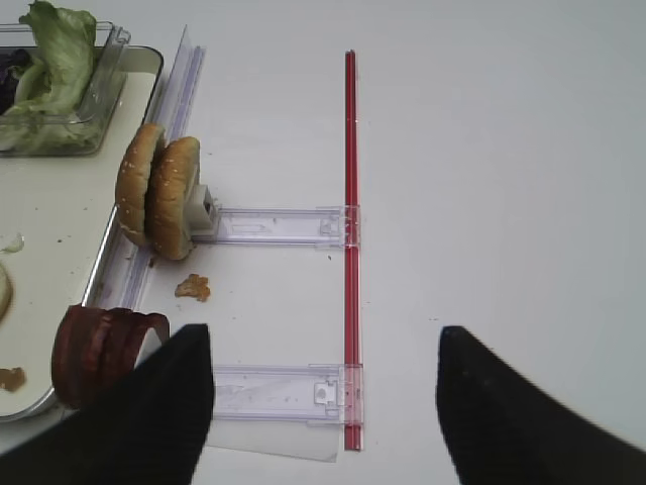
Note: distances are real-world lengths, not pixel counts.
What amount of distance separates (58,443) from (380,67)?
0.497 m

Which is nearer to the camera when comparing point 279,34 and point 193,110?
point 193,110

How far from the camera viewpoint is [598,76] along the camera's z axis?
50.2 cm

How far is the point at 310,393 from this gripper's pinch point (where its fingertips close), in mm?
220

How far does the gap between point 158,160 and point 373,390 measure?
213mm

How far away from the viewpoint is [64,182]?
0.429m

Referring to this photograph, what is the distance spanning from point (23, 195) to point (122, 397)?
407 mm

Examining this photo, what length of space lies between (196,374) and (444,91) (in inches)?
17.60

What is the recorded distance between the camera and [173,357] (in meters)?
0.097

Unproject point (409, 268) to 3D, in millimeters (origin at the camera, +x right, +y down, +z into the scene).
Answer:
(64, 32, 379)

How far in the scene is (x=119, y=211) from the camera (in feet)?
1.081

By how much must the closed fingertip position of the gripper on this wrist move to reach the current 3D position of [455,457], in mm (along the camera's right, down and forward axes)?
(28, 16, -14)

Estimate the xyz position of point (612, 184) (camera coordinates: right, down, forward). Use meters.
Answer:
(0.244, -0.037, 0.423)

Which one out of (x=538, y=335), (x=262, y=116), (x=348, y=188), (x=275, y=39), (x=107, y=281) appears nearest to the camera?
(x=538, y=335)

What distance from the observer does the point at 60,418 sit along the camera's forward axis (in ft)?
1.041

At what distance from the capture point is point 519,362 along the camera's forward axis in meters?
0.337

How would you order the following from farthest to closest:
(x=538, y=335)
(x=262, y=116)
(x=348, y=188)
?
(x=262, y=116)
(x=348, y=188)
(x=538, y=335)

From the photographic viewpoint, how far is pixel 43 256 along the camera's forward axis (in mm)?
386

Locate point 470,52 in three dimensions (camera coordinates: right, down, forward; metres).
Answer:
(0.155, -0.187, 0.529)

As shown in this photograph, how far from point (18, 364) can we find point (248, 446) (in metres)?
0.169

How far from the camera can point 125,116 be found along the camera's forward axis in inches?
18.64

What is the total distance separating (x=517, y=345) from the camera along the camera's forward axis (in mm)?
344

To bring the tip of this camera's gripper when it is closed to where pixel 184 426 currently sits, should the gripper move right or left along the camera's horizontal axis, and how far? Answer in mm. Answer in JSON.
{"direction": "left", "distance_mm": 28}

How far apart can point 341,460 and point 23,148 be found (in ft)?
1.223

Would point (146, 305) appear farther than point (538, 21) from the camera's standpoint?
No

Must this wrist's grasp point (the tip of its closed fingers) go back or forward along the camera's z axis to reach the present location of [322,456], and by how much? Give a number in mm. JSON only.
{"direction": "forward", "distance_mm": 185}

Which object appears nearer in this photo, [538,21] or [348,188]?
[348,188]
